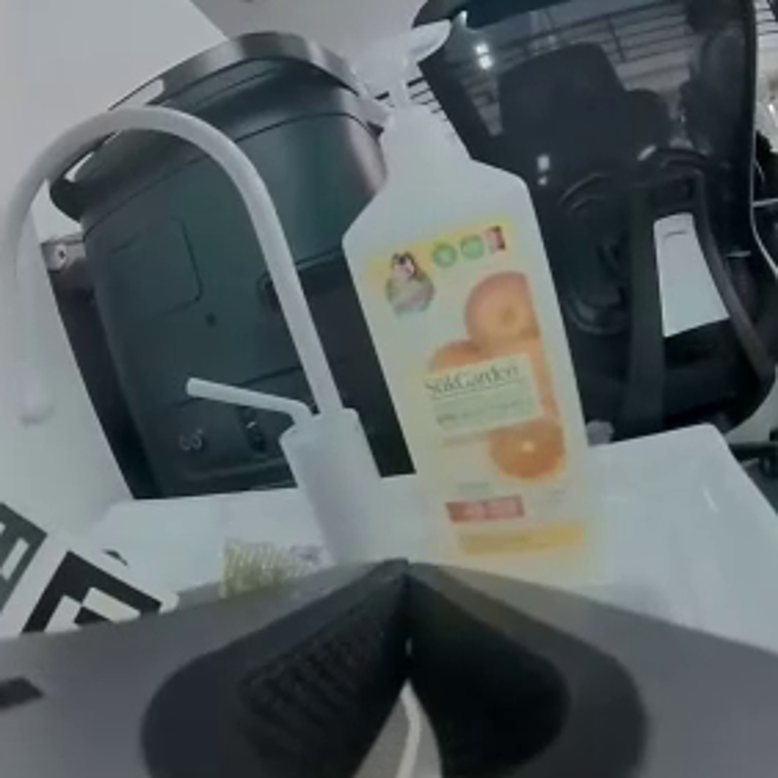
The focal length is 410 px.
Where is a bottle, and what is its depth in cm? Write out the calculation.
Location: (448, 260)
Edges: (373, 341), (553, 290)
Span in pixels = √((553 - 373)² + (341 - 290)²) = 187 px
Real span ≈ 9.2 cm
Distance from the camera = focal length × real span / span in pixels = 410 × 9.2 / 187 = 20.2 cm
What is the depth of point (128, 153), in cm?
48.2
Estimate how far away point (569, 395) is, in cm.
19.8
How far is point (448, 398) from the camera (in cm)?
20.7
